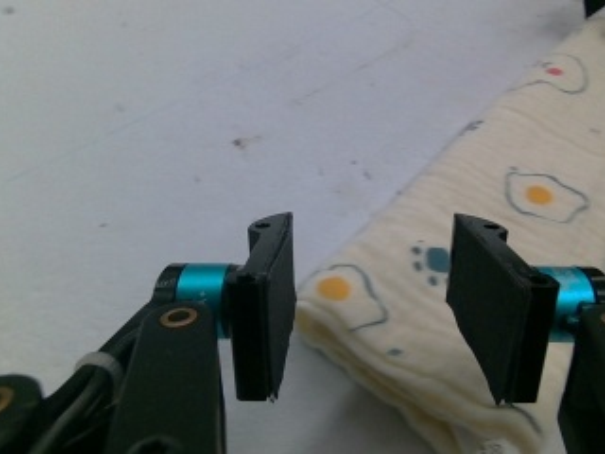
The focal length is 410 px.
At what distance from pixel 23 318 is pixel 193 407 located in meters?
0.11

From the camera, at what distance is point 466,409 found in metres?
0.11

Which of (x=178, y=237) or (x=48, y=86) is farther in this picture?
(x=48, y=86)

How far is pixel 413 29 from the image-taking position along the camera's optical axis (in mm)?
267

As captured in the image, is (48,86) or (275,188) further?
(48,86)

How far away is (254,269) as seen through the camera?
0.08 metres

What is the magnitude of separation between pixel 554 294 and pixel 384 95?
174 mm

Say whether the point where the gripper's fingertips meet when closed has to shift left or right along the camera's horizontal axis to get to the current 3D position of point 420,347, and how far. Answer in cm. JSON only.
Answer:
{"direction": "right", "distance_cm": 1.8}

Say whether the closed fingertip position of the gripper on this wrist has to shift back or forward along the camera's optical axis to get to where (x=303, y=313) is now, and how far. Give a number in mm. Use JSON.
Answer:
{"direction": "forward", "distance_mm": 20}

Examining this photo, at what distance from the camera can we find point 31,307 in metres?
0.13

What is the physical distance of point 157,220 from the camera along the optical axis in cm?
15.8

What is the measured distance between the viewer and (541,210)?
0.16 m

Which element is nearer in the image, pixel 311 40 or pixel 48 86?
pixel 48 86

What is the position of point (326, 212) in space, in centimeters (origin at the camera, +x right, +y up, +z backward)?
(1.0, 0.6, -16.7)

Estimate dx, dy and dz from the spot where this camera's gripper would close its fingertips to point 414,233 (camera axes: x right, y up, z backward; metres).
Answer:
(0.022, 0.005, -0.031)

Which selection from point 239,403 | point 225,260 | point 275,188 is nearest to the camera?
point 239,403

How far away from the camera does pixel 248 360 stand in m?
0.08

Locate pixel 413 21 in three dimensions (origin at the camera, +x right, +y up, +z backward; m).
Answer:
(0.075, 0.140, -0.273)

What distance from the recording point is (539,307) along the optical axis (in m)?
0.07

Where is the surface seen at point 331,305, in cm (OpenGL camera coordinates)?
(1.0, -2.5, -13.1)

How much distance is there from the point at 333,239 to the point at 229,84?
10.5 cm

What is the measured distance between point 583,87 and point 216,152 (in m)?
0.20

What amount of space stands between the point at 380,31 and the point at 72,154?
0.19m

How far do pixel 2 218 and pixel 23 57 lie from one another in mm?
100

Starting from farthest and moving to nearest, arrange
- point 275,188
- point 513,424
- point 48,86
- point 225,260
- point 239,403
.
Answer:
point 48,86, point 275,188, point 225,260, point 239,403, point 513,424

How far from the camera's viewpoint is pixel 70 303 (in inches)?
5.34

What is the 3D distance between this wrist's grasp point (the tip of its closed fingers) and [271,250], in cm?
3.8
